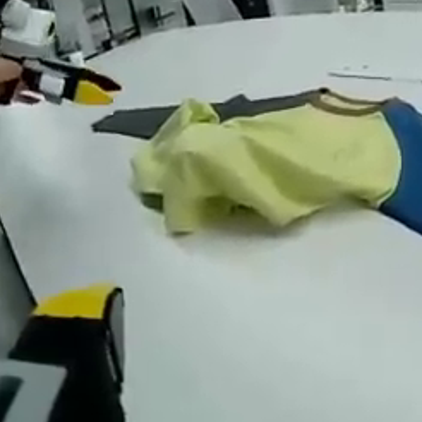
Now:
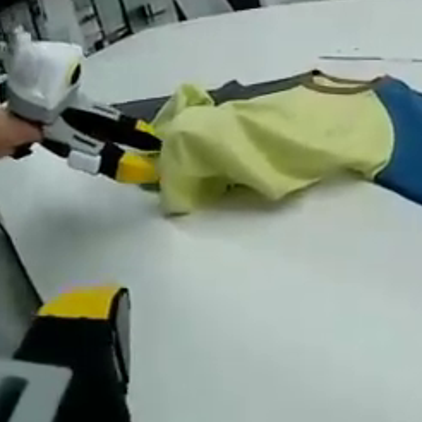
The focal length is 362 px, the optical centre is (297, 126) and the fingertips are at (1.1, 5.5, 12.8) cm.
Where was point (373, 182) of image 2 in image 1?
[378, 211]
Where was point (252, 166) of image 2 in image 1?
[257, 189]
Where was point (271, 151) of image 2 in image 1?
[277, 175]
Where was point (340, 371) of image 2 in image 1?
[337, 398]
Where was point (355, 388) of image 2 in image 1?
[352, 414]
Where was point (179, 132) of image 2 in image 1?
[184, 152]
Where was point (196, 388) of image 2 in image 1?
[192, 409]
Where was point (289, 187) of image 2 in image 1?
[293, 214]
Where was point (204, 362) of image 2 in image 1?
[202, 384]
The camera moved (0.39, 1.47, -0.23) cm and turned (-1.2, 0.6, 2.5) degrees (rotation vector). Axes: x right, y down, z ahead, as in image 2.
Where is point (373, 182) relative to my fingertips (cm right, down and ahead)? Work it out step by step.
In image 1: (378, 211)
Lens distortion: too large to triangulate
Estimated depth ≈ 31.5 cm
Right of the camera ≈ 6.7 cm
Down from the camera ≈ 5.0 cm
Offset = (right, down, depth) - fingertips = (6.7, 5.0, 31.5) - (1.1, 5.5, 12.8) = (5.6, -0.5, 18.7) cm
Would closing now pinch that exact spot? no
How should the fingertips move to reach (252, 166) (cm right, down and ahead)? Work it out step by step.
In image 1: (257, 189)
Lens distortion: small
With the camera's turn undone = (257, 189) rotated by (1.2, -0.6, -2.5) degrees = (256, 183)
Parallax in y = 183 - 166 = 17 px
Pixels from centre = 183 - 126 = 57 px
Depth = (focal length × move down - pixels from centre × move ahead) / parallax = (362 × 1.47 - 57 × (-0.23)) / 17 = (532.14 - (-13.11)) / 17 = 545.25 / 17 = 32.1 cm
Right of the camera = (x - centre x) × depth / focal length = (252 - 297) × 32.1 / 362 = -4.0 cm
Down from the camera = (y - centre y) × depth / focal length = (166 - 126) × 32.1 / 362 = 3.5 cm
Offset = (right, down, depth) - fingertips = (-4.0, 3.5, 32.1) - (1.1, 5.5, 12.8) = (-5.1, -2.0, 19.3) cm
Would closing now pinch that exact spot? no
